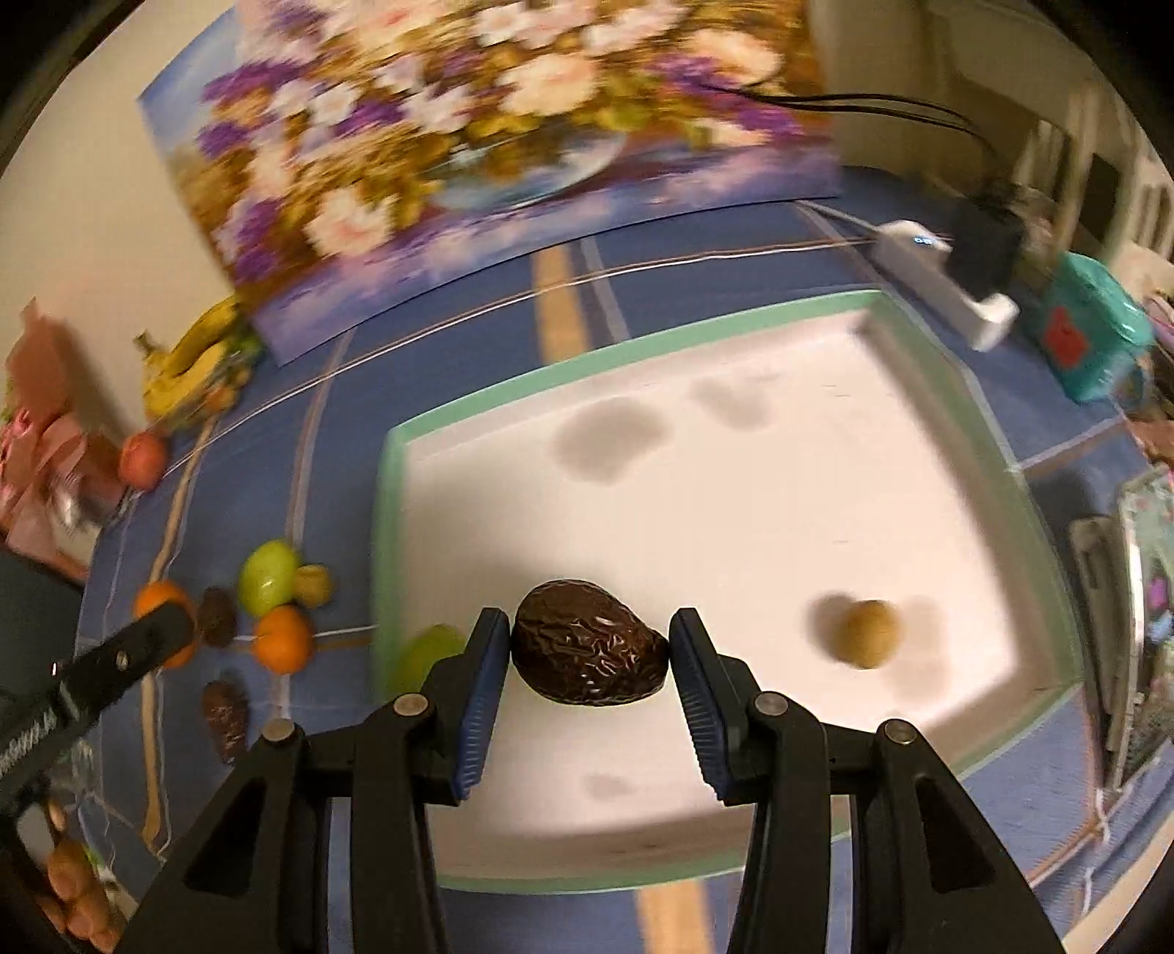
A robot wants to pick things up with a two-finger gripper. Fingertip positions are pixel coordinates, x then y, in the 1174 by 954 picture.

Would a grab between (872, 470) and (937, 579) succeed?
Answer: No

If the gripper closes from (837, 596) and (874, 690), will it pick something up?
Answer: Yes

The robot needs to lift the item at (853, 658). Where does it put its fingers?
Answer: [[841, 586], [884, 691]]

